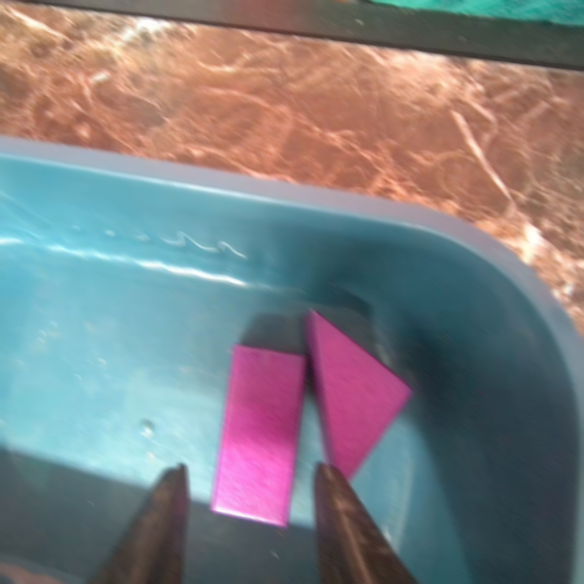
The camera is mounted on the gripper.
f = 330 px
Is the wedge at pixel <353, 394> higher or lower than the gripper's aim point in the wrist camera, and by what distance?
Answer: 13 mm up
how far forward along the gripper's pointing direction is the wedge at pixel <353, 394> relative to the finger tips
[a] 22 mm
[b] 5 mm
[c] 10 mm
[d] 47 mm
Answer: [a]
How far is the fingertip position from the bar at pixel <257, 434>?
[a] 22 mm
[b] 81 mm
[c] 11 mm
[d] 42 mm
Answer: [a]
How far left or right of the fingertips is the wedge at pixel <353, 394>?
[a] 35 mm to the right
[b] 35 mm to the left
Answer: [a]
